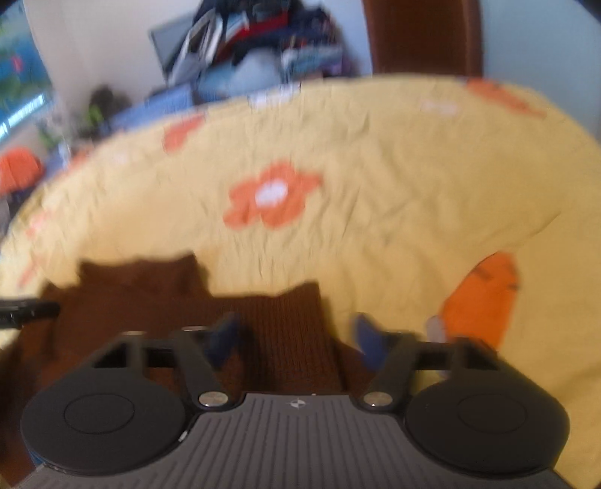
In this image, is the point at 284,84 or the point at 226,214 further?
the point at 284,84

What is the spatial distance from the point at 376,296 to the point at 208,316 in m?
0.103

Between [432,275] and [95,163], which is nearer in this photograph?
[432,275]

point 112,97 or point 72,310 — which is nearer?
point 72,310

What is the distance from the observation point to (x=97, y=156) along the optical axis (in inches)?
22.41

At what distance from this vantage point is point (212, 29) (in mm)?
1275

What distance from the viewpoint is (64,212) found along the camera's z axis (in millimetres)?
398

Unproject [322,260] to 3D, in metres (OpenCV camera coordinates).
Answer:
(0.018, 0.006, 0.198)

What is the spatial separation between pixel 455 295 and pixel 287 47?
6.158ft

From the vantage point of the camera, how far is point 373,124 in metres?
0.318

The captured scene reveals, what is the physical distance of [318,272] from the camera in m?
0.193

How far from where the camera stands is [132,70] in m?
1.892

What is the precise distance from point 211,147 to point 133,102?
2.677 meters

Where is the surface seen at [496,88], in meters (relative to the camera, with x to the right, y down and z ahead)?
(0.375, -0.307, 0.359)

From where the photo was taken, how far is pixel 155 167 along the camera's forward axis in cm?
38.8

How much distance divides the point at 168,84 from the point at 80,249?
2.176 m

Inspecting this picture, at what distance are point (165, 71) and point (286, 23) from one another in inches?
43.54

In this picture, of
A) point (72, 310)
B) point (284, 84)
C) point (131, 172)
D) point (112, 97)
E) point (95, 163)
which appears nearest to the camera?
point (72, 310)

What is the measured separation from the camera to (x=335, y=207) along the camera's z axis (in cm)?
23.0

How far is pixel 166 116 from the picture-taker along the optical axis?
2.442ft

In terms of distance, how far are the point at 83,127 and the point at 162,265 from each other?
2572mm

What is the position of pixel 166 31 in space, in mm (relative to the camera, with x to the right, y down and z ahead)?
(-1112, -1870, 1616)

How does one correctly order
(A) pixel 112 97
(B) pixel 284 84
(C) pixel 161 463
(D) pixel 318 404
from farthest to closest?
(A) pixel 112 97
(B) pixel 284 84
(D) pixel 318 404
(C) pixel 161 463
